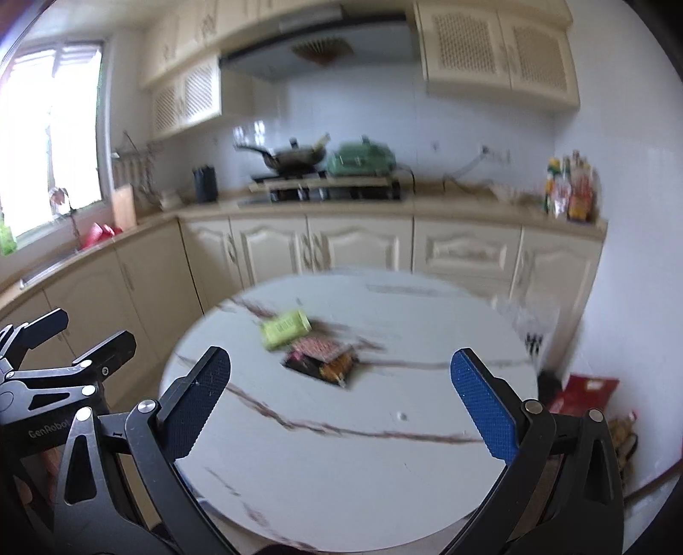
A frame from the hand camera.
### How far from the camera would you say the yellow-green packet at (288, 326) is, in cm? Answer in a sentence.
The yellow-green packet at (288, 326) sits 39.7 centimetres from the camera.

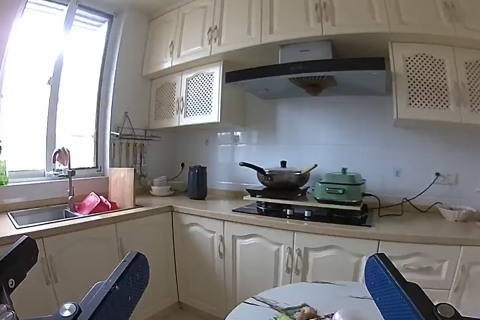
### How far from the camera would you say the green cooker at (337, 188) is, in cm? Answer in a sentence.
The green cooker at (337, 188) sits 116.8 centimetres from the camera.

